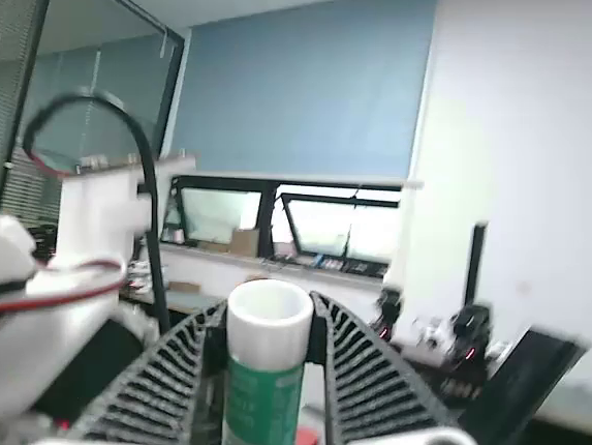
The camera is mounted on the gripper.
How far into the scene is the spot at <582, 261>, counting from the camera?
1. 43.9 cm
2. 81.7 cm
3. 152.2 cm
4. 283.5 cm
3
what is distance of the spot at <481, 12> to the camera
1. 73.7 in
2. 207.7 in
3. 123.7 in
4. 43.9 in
1
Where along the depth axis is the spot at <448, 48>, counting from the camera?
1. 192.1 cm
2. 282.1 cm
1
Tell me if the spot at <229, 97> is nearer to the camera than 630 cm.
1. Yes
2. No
1
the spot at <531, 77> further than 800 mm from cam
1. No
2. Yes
2
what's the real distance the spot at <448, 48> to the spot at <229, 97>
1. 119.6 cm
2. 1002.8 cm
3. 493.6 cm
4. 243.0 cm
1
